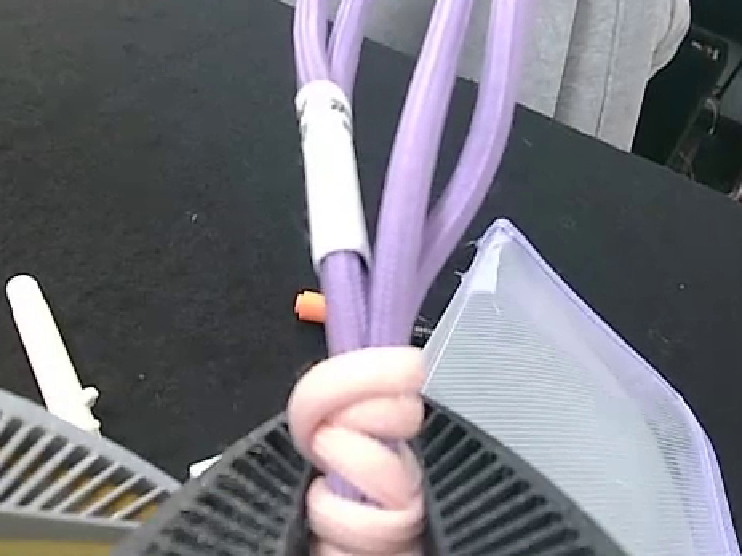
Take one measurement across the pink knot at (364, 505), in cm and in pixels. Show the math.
Physical span ≈ 1.6 cm
Opposite edges: (308, 506), (423, 505)
Span in pixels = √((423 - 308)² + (506 - 505)²) = 115 px
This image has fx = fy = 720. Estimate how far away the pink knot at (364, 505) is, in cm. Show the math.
Distance from the camera = focal length · physical span / span in pixels = 720 · 1.6 / 115 = 10.0 cm
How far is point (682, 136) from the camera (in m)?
1.64
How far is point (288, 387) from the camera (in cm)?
27.7
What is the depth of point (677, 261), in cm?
37.8
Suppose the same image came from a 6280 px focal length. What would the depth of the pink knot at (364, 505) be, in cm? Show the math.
Distance from the camera = focal length · physical span / span in pixels = 6280 · 1.6 / 115 = 87.4 cm
